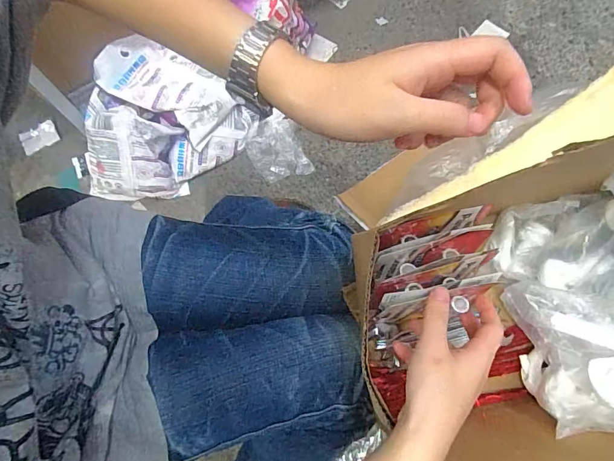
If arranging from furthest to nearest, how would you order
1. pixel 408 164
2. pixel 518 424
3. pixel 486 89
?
pixel 408 164 > pixel 518 424 > pixel 486 89

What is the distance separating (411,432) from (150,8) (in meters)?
0.326

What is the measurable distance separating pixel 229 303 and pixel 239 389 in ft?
0.327

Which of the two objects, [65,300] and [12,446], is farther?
[65,300]

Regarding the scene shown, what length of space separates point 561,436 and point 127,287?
0.461 meters

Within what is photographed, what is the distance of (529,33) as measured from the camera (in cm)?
106.9

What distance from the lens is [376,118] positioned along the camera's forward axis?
216 mm

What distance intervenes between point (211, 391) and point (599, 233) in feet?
1.344

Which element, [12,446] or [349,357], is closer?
[12,446]

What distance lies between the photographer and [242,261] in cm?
46.7

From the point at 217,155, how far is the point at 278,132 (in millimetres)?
162

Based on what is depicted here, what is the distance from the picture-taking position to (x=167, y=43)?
276 mm

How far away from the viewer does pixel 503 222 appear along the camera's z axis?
409mm

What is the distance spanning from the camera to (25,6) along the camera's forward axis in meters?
0.255

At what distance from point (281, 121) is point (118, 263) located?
0.632 meters

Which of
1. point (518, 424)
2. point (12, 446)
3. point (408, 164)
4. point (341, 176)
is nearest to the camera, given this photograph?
point (12, 446)

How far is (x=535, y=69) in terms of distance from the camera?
1.038 meters

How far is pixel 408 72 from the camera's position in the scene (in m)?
0.212

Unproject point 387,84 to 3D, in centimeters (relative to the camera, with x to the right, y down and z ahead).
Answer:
(4.3, -7.9, 21.3)

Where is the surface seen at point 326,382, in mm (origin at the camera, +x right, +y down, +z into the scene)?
(21, 165, 430)

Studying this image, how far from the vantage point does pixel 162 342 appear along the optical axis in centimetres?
47.6

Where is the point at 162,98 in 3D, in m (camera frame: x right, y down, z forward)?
(-0.321, -0.292, 0.878)

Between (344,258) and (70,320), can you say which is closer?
(70,320)
